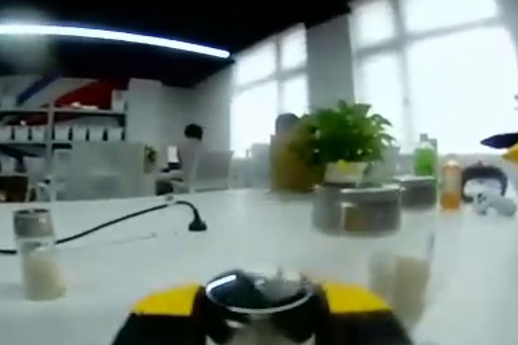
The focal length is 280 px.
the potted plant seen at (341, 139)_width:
28.6 centimeters
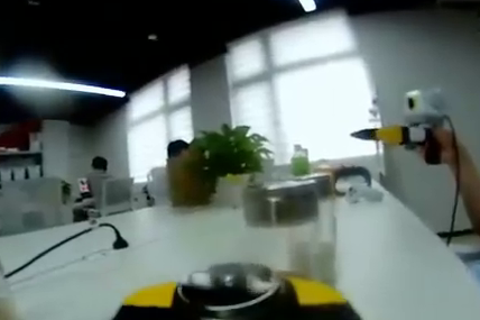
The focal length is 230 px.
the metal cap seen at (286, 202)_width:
2.7 centimeters
